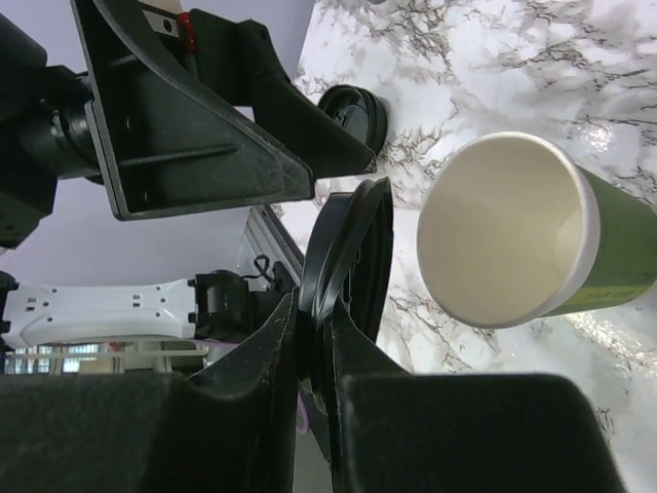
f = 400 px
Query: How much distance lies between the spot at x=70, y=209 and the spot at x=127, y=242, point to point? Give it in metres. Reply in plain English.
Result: The straight-line distance between the spot at x=70, y=209 and the spot at x=127, y=242 is 0.110 metres.
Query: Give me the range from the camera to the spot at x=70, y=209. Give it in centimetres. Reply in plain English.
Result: The z-distance from the camera to the spot at x=70, y=209 is 67.5 centimetres.
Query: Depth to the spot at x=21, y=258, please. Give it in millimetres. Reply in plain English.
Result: Looking through the camera, the spot at x=21, y=258 is about 683 millimetres away.
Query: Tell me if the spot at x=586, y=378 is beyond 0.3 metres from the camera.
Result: No.
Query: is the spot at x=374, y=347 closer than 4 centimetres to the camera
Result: No.
